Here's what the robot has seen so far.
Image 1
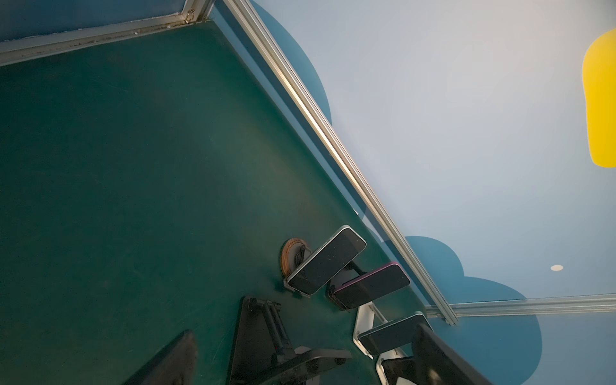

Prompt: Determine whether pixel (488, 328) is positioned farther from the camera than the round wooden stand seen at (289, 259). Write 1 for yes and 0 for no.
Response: 1

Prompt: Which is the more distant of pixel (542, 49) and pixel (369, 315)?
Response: pixel (369, 315)

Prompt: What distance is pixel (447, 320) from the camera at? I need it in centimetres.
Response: 79.3 centimeters

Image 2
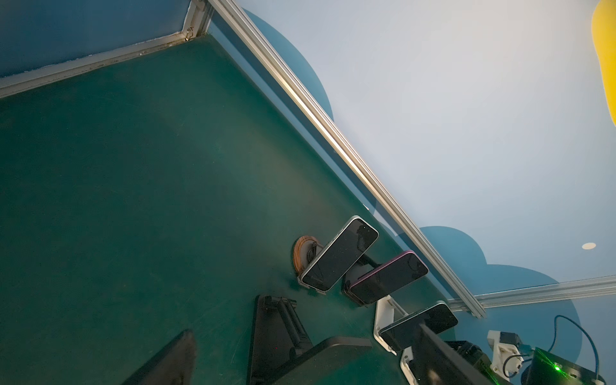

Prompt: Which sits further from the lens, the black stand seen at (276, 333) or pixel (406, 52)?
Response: pixel (406, 52)

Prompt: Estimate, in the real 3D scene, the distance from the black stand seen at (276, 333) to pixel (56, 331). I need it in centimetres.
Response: 22.9 centimeters

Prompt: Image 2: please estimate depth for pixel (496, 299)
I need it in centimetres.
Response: 73.4 centimeters

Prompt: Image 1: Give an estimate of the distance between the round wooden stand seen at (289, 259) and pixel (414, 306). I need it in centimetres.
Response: 60.2 centimeters

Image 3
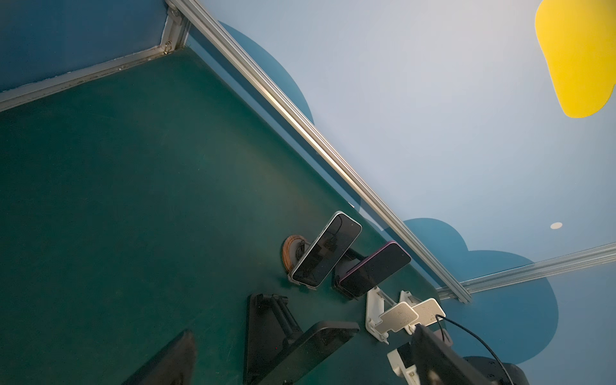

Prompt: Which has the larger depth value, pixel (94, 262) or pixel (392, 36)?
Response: pixel (392, 36)

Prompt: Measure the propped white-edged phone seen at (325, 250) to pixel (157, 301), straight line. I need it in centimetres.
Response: 24.4 centimeters

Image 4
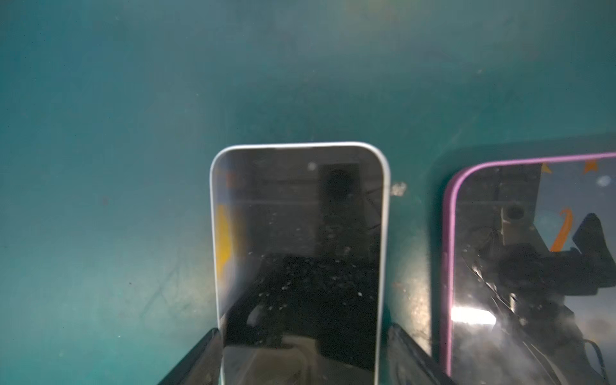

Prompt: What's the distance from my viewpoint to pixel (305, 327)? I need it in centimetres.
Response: 9.3 centimeters

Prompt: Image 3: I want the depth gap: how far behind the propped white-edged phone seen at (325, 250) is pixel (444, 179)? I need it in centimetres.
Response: 19.9 centimeters

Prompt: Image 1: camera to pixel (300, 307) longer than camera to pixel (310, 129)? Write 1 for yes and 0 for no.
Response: 0

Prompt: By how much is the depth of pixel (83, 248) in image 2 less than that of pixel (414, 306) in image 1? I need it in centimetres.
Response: 54.1 centimeters

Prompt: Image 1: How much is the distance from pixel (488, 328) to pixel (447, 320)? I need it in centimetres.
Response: 11.6 centimeters

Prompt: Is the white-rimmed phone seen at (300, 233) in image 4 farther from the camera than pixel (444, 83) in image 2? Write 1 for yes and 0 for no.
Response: 0

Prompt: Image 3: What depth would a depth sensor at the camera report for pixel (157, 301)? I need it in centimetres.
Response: 25.1 centimeters

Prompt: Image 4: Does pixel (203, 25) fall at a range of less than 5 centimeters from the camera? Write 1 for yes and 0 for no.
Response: 0

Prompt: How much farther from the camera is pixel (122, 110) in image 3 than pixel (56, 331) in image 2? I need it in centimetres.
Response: 13.2 centimeters

